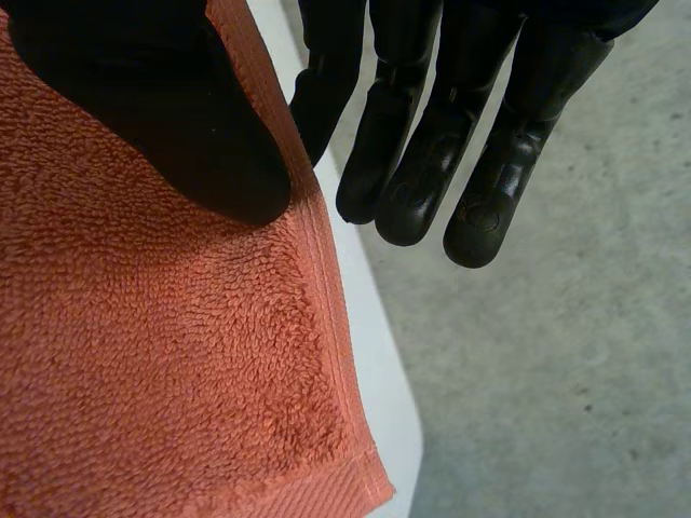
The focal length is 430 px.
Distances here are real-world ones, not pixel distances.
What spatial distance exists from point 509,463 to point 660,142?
1.424ft

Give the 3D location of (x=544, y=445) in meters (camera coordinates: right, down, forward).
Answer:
(0.265, 0.248, 0.551)

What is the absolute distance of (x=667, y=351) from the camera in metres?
0.484

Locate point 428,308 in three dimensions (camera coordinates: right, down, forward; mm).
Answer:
(115, 70, 566)

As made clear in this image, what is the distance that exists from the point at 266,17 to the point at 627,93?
1.285ft

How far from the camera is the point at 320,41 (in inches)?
5.71

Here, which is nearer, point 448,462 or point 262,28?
point 262,28

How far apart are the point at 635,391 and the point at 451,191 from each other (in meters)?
0.325

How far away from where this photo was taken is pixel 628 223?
47.1 centimetres

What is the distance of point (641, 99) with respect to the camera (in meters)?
0.444

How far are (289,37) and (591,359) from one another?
0.529 meters

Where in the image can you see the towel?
(141, 368)

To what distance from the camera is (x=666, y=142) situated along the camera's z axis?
44.5 centimetres

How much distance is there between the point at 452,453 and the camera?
1.951 ft

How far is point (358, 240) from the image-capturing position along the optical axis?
0.532 m

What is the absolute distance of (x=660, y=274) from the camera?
18.56 inches
